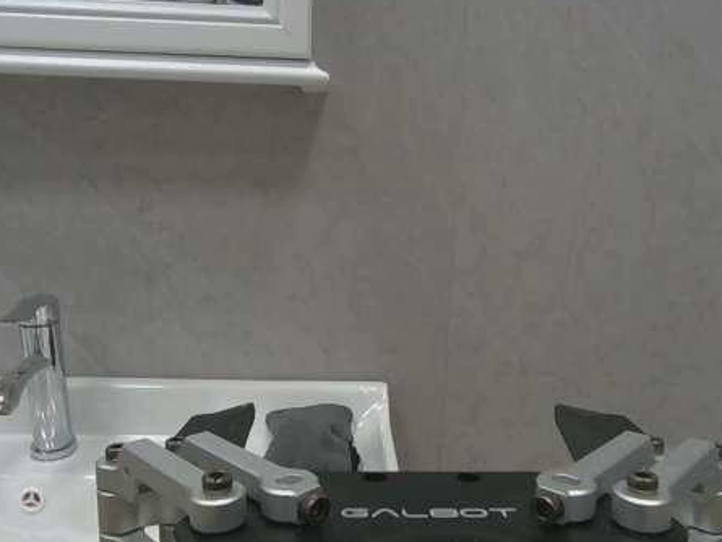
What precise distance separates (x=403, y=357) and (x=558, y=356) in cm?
21.0

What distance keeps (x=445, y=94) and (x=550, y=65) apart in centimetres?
13.4

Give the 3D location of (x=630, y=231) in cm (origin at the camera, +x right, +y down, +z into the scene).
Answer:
(34.8, -5.1, 81.2)

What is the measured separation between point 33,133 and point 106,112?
89mm

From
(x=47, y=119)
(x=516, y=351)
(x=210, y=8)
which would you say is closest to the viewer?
(x=210, y=8)

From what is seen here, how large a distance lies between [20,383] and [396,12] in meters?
0.58

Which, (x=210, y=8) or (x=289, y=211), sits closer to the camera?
(x=210, y=8)

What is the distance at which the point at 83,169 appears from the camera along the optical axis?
0.76 meters

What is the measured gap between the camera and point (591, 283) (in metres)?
0.82

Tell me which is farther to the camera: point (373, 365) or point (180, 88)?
point (373, 365)

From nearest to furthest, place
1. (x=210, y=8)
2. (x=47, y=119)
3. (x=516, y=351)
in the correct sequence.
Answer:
(x=210, y=8), (x=47, y=119), (x=516, y=351)

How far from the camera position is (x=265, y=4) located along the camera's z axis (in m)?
0.64

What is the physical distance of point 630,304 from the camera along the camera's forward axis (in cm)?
83.2

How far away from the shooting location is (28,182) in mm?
761

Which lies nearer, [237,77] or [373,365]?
[237,77]

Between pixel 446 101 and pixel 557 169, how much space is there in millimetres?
164

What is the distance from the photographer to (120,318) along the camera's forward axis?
0.80 metres

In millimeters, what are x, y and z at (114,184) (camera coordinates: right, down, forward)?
(-296, -104, 766)

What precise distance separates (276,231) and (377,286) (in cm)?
14.4

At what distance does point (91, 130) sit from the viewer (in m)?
0.75

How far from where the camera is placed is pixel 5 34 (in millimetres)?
620

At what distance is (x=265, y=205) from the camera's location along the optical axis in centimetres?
78.2

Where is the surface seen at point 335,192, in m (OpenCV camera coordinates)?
(-0.032, -0.097, 0.784)
